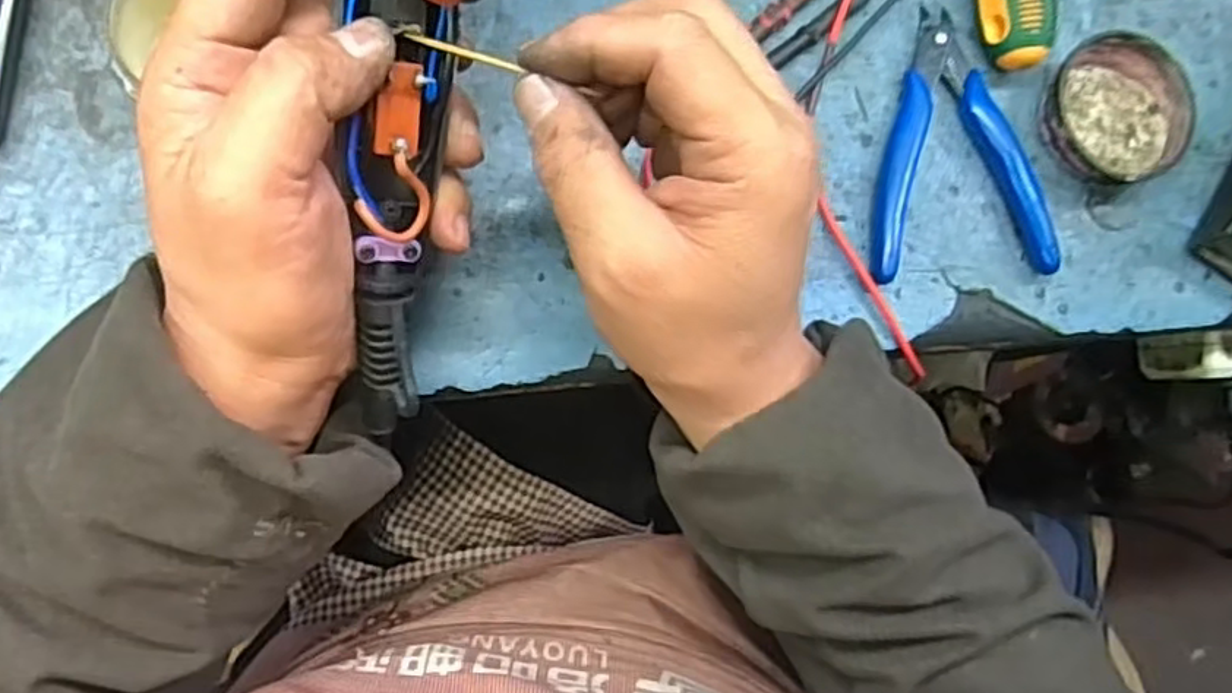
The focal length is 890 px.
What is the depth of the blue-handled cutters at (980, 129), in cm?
37.5
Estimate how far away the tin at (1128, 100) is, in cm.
38.4
